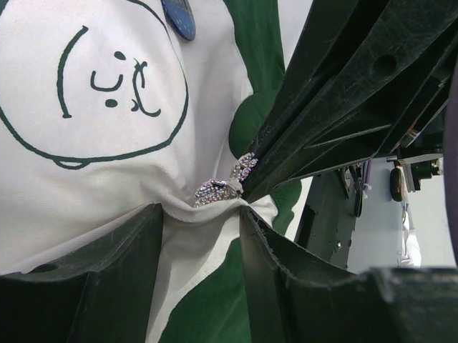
How far do the fingertips need to slide left or right to match up with the blue oval pin located at (179, 18)? I need it in inches. Use signs: + is right.
-0.6
Is the fingertip distance to the small sparkling silver brooch located at (222, 186) shorter than 1.7 inches? Write 1 for yes and 0 for no.
1
How much more forward travel do the fingers need to be level with the blue oval pin located at (179, 18)? I need it in inches.
4.6
